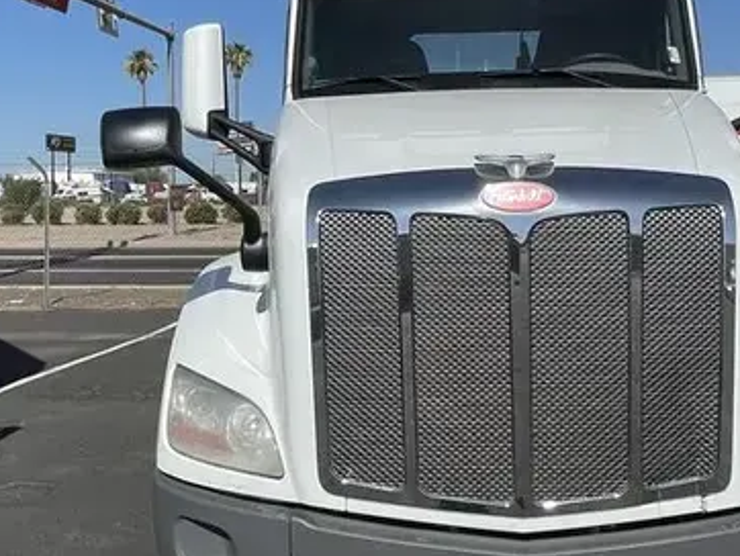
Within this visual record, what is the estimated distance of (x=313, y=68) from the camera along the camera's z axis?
458cm

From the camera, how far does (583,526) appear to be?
313 cm

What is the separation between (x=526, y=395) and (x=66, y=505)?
353cm

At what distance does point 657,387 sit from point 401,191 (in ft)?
3.08

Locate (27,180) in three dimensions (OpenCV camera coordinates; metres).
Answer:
(-21.06, -6.04, 66.80)

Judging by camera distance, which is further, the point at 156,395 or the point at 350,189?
the point at 156,395

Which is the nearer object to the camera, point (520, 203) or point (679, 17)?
point (520, 203)

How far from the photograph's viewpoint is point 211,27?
4.45 meters

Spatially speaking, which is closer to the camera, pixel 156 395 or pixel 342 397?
pixel 342 397

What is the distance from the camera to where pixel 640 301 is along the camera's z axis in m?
3.06

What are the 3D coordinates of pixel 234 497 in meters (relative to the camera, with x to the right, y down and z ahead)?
(-0.40, 0.64, 3.26)

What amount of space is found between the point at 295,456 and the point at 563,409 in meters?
0.80

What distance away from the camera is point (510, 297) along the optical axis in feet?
10.1

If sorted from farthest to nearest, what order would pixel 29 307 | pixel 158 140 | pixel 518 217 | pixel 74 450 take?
pixel 29 307
pixel 74 450
pixel 158 140
pixel 518 217

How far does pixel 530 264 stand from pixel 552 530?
77cm

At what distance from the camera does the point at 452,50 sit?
4.51m

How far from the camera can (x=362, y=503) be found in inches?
126

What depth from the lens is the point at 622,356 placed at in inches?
123

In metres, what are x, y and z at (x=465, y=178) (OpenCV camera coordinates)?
(0.28, -0.29, 3.08)

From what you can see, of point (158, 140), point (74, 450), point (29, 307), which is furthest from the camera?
point (29, 307)

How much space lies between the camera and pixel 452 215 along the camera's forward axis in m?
3.05

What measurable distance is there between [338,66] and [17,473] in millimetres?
3451

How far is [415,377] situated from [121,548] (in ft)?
8.40
